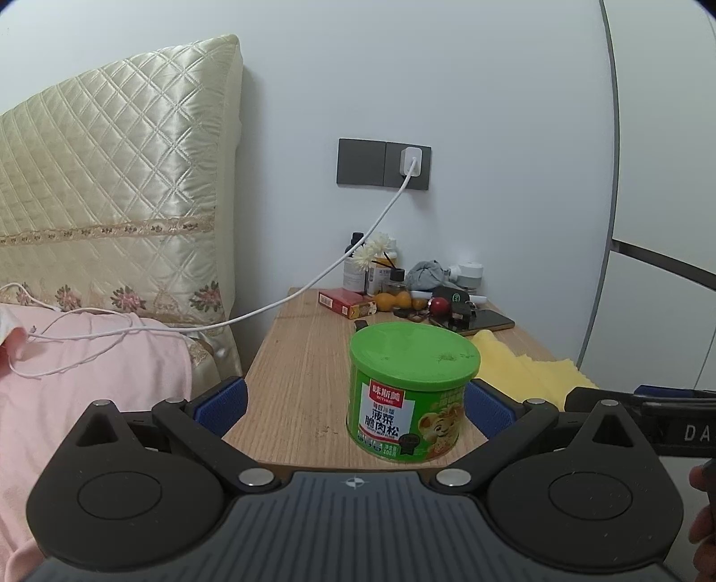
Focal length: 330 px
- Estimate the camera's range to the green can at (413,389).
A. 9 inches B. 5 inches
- A
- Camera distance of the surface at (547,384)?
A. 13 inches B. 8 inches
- A
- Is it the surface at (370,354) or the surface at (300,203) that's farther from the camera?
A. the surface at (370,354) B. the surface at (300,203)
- B
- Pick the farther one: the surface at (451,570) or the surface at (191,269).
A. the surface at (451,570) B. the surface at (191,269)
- B
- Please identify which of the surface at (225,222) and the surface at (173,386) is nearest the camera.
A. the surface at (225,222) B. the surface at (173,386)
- B
